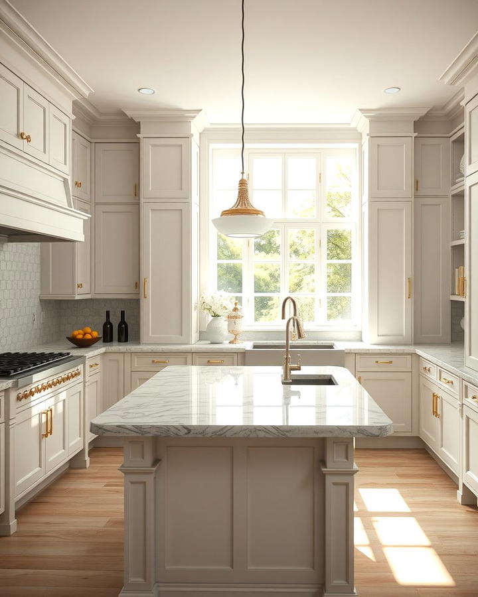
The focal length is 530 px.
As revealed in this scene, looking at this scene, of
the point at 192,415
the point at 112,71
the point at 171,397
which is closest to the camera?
the point at 192,415

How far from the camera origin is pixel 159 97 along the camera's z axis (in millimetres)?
4438

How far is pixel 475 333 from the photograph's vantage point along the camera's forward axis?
348cm

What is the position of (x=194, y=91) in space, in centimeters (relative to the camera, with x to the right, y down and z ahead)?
(-36, -168, 434)

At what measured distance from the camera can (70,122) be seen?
4.21m

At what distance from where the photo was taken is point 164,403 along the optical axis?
7.85 feet

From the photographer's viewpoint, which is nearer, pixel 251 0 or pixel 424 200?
pixel 251 0

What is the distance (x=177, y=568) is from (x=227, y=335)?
284 cm

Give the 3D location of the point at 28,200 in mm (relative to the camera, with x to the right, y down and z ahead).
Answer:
(-1179, -548, 2977)

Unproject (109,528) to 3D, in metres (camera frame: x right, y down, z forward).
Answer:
(-0.76, 1.36, 3.14)

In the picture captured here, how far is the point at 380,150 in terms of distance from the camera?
4855mm

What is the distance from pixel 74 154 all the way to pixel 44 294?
1257mm

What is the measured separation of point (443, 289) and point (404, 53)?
2.23 m

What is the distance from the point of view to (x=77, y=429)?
4094mm

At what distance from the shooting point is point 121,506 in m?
3.46

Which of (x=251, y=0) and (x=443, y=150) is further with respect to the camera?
(x=443, y=150)

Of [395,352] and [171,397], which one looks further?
[395,352]

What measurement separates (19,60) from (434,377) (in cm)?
369

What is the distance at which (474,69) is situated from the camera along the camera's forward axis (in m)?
3.42

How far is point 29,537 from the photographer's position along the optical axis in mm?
3045

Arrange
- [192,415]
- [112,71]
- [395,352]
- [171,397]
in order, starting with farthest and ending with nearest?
[395,352] > [112,71] > [171,397] > [192,415]

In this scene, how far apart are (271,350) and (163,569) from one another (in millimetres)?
2421

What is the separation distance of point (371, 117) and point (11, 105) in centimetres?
305
